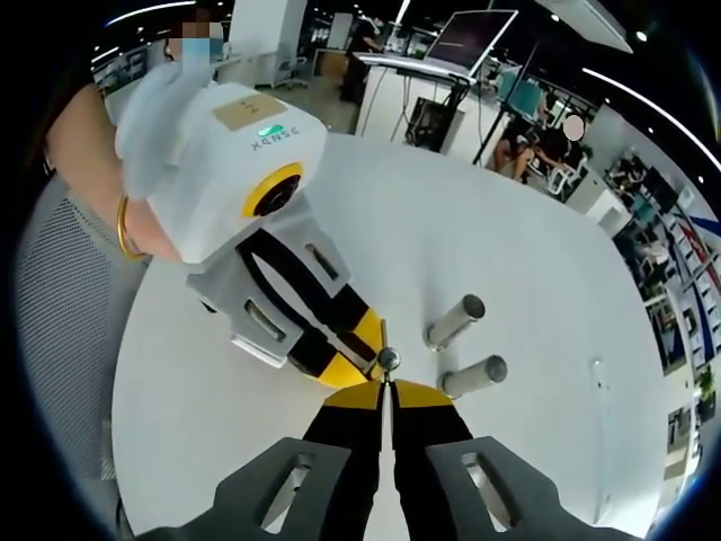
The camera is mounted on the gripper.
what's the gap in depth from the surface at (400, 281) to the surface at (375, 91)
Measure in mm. 1186 millimetres.
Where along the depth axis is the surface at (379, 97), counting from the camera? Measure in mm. 1472 millimetres.
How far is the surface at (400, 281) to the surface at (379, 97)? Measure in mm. 1851 millimetres.
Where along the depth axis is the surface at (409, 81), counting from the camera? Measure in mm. 1323 millimetres.
